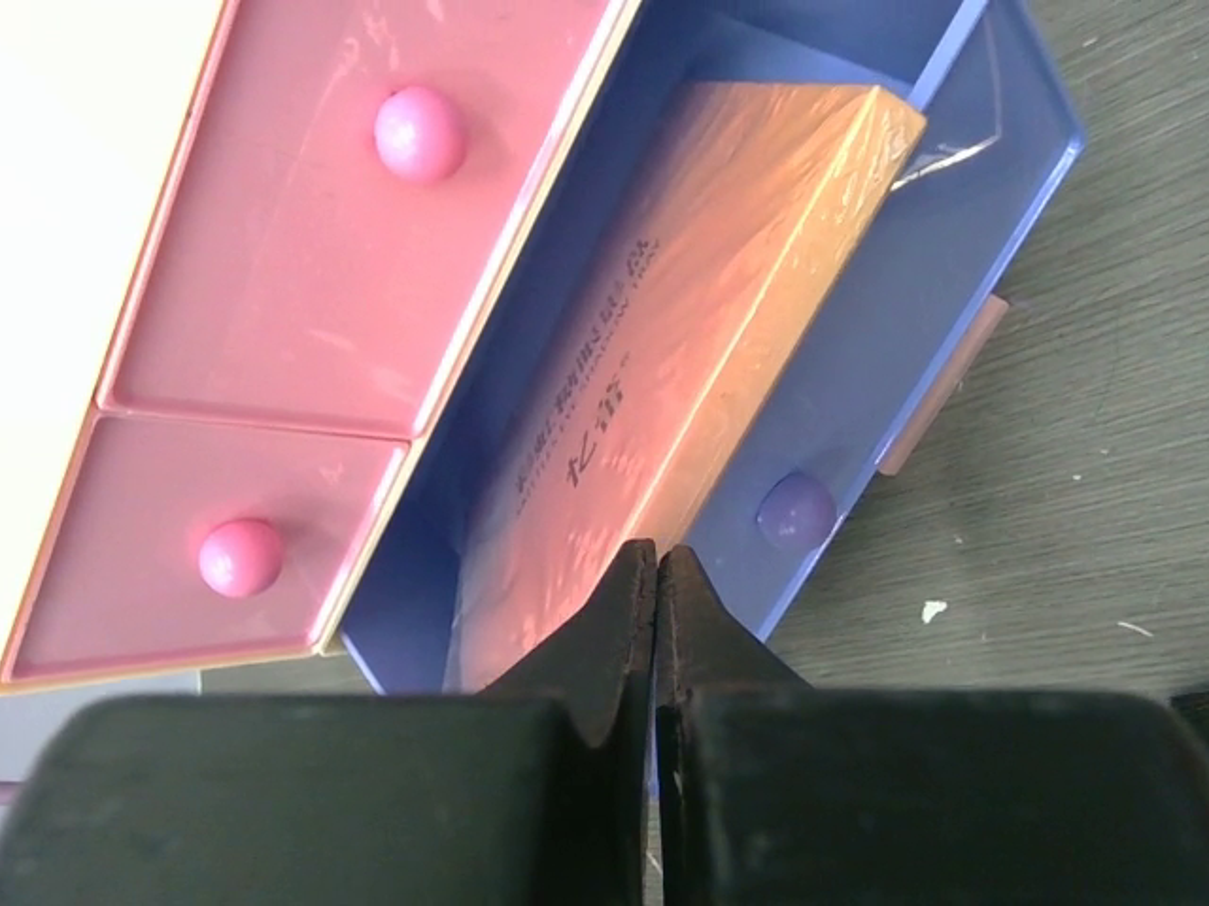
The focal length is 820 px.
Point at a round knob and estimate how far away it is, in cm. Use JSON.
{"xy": [242, 546], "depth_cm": 19.8}
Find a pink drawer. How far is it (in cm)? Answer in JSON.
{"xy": [127, 614], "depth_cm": 19.5}
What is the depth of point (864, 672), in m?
0.308
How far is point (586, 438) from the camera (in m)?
0.203
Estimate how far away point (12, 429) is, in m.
0.187
